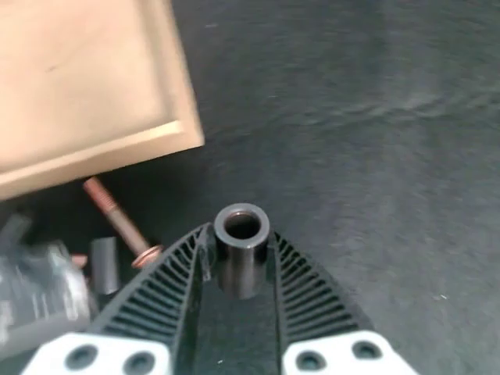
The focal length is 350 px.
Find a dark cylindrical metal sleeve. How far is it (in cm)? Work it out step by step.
Position in the image: (242, 228)
Edge pixels: (217, 251), (266, 251)
Apparent span = 266 - 217 = 49 px
Physical span ≈ 1.7 cm
Depth = focal length * physical span / apparent span = 350 * 1.7 / 49 = 12.1 cm
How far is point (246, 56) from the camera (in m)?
0.232
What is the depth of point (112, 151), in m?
0.194
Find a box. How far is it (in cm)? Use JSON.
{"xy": [98, 98], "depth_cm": 24.1}
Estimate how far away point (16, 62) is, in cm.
25.3
